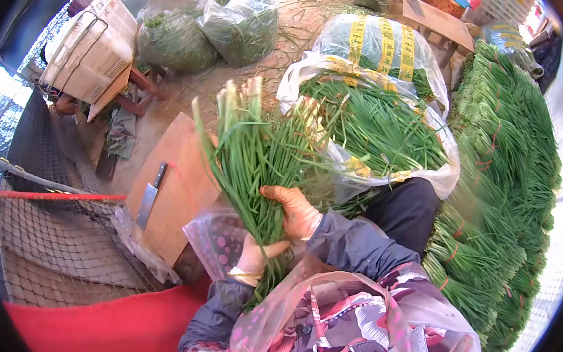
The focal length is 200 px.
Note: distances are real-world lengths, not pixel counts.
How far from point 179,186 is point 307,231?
479 millimetres

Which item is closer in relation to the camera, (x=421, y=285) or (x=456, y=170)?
(x=421, y=285)

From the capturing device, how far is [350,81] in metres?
0.613

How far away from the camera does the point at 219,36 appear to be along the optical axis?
32.16 inches

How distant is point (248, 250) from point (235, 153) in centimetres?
18.7

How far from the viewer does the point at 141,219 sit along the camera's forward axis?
63.0cm

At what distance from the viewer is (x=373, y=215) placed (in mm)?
477

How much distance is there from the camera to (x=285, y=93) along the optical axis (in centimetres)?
56.2

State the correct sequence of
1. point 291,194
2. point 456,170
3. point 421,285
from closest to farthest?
point 421,285
point 291,194
point 456,170

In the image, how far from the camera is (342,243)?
312mm

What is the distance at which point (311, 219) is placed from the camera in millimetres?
334

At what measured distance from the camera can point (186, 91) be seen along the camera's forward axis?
1.072m

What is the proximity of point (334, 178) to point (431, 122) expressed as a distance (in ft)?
1.372

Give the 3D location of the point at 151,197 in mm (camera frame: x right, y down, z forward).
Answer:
(-474, 82, 622)

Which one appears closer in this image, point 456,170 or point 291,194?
point 291,194

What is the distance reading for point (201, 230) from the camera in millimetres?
447

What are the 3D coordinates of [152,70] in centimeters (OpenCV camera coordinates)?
(-83.6, -67.0, 97.6)

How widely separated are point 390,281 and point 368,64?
2.524 feet

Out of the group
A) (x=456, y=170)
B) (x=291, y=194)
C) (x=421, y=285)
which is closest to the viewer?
(x=421, y=285)

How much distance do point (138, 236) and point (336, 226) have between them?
0.749 meters

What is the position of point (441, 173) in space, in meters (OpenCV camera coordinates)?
(0.414, -0.002, 0.401)

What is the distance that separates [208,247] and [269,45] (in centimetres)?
101.3
